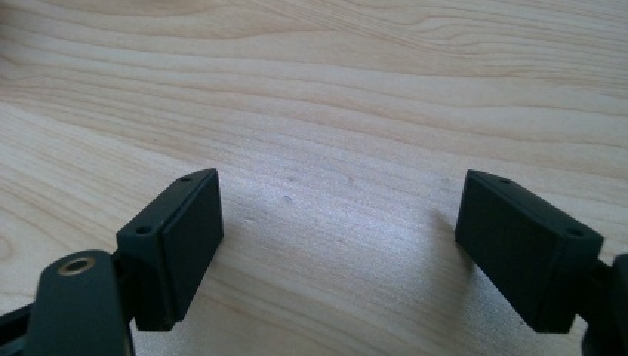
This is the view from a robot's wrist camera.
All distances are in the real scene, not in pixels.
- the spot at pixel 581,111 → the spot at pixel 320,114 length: 0.10 m
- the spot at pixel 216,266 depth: 0.10 m
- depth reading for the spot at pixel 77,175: 0.11 m
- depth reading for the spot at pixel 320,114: 0.12 m
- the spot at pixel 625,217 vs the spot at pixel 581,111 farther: The spot at pixel 581,111
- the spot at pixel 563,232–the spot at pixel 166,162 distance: 0.11 m
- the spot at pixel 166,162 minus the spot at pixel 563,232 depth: 0.05 m
